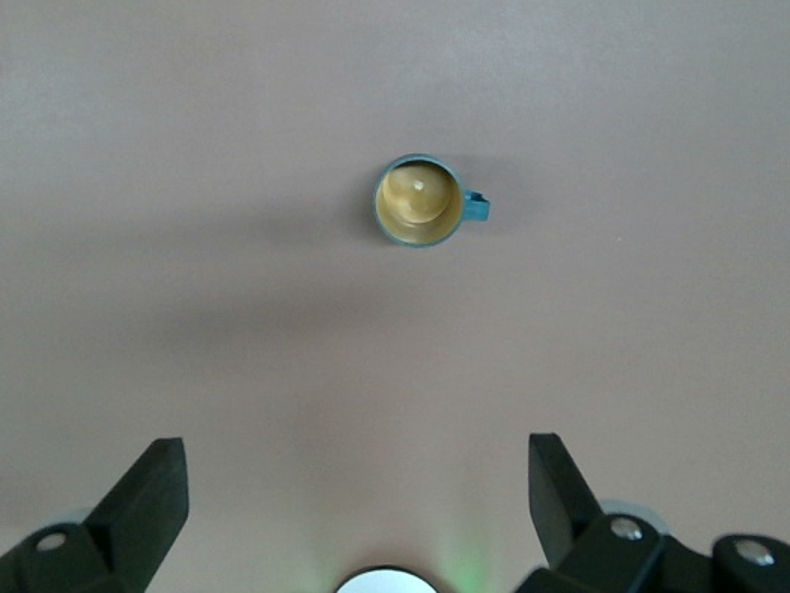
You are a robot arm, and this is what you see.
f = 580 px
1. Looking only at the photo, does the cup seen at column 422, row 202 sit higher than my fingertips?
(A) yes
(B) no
(A) yes
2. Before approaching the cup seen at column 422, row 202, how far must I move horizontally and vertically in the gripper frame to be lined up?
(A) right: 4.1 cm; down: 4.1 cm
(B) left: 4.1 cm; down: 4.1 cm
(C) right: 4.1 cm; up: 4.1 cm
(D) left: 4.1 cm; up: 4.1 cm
(C) right: 4.1 cm; up: 4.1 cm
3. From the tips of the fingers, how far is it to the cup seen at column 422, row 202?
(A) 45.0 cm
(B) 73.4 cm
(A) 45.0 cm
